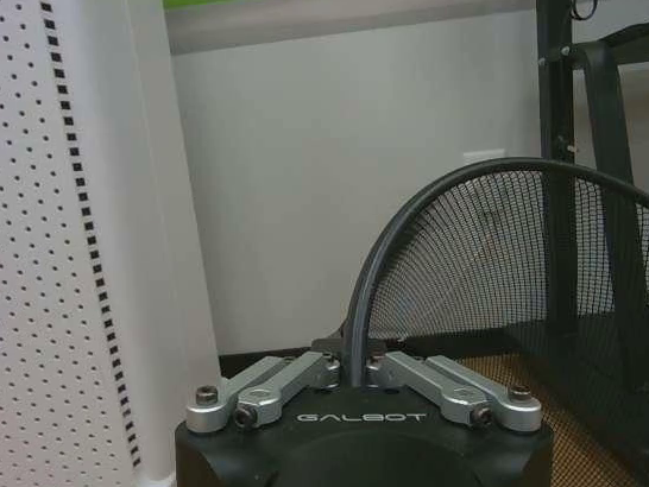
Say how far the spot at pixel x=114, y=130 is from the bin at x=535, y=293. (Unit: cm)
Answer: around 86.9 centimeters
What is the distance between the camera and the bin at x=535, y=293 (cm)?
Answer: around 98.8 centimeters
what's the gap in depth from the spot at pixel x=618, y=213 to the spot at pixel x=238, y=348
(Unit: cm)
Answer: around 36.2 centimeters
